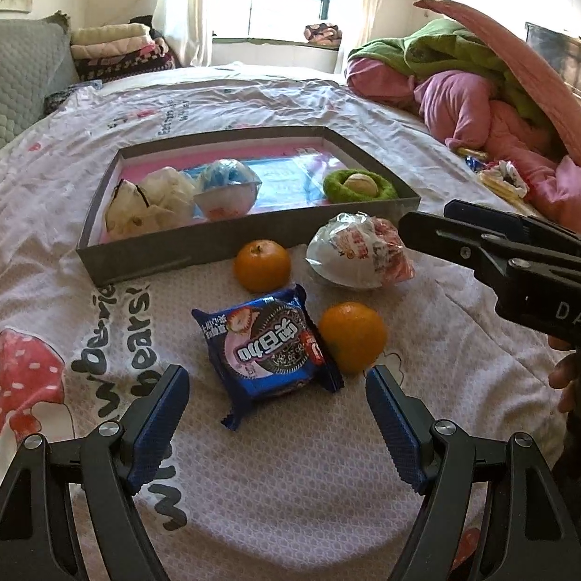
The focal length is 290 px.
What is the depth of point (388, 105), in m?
0.778
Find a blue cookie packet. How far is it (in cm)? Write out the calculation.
Position in the image: (270, 351)
Edge pixels: (214, 369), (319, 341)
Size in the image = sqrt((319 - 214)**2 + (369 - 341)**2) = 109 px
Actual size ~ 5.7 cm
Depth = focal length * actual size / size in the image = 290 * 5.7 / 109 = 15.2 cm
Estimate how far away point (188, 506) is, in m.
0.099
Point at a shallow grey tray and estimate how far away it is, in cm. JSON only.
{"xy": [190, 256], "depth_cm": 21.1}
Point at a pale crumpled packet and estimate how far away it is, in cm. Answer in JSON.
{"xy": [148, 204], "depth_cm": 20.7}
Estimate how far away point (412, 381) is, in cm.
16.2
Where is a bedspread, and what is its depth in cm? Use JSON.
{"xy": [294, 477], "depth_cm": 12.0}
